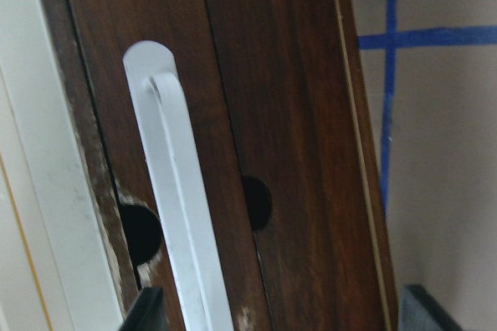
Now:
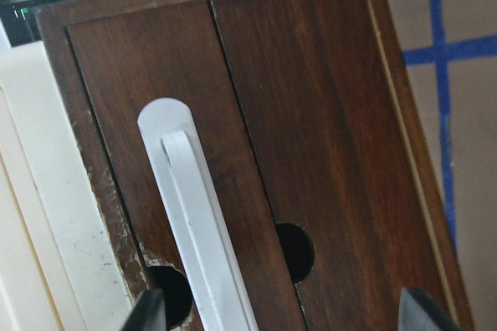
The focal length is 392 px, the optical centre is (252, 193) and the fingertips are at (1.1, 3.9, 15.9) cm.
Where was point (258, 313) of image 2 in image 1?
[221, 258]
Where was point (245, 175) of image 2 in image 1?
[218, 126]
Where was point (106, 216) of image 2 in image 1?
[85, 149]
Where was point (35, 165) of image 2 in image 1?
[13, 90]
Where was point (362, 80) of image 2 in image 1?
[324, 56]
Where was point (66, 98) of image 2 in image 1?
[52, 25]
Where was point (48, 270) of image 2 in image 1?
[20, 199]
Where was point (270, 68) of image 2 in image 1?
[247, 31]
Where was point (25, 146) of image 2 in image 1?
[4, 69]
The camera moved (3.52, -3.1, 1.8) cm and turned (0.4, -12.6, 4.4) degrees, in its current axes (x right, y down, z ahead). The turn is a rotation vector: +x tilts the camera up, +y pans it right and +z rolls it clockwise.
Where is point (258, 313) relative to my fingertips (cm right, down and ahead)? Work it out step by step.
Same point in image 1: (221, 258)
Lens distortion: small
Without the rotation = (221, 258) rotated by (-0.4, 12.6, -4.4) degrees = (313, 260)
Parallax in x = 313 - 258 = 55 px
Pixels from centre = 313 - 252 = 61 px
Depth = (focal length × move right - pixels from centre × move ahead) / parallax = (392 × 3.52 - 61 × 1.8) / 55 = (1379.84 - 109.8) / 55 = 1270.04 / 55 = 23.1 cm
Right of the camera = (x - centre x) × depth / focal length = (258 - 252) × 23.1 / 392 = 0.4 cm
Down from the camera = (y - centre y) × depth / focal length = (313 - 193) × 23.1 / 392 = 7.1 cm
From the fingertips = (right, down, depth) - fingertips = (0.4, 7.1, 23.1) - (1.1, 3.9, 15.9) = (-0.7, 3.2, 7.2) cm
Is that point where the fingertips would close? no
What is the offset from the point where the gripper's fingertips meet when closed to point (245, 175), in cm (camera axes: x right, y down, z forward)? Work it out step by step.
Same point in image 1: (218, 126)
Lens distortion: small
Without the rotation = (218, 126) rotated by (-0.4, 12.6, -4.4) degrees = (300, 128)
Parallax in x = 300 - 245 = 55 px
Pixels from centre = 300 - 252 = 48 px
Depth = (focal length × move right - pixels from centre × move ahead) / parallax = (392 × 3.52 - 48 × 1.8) / 55 = (1379.84 - 86.4) / 55 = 1293.44 / 55 = 23.5 cm
Right of the camera = (x - centre x) × depth / focal length = (245 - 252) × 23.5 / 392 = -0.4 cm
Down from the camera = (y - centre y) × depth / focal length = (175 - 193) × 23.5 / 392 = -1.1 cm
From the fingertips = (right, down, depth) - fingertips = (-0.4, -1.1, 23.5) - (1.1, 3.9, 15.9) = (-1.5, -5.0, 7.6) cm
Is that point where the fingertips would close? no
